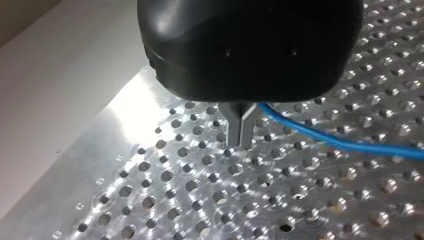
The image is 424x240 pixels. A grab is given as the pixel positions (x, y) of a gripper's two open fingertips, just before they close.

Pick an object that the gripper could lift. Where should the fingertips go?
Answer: [[249, 122], [315, 122]]

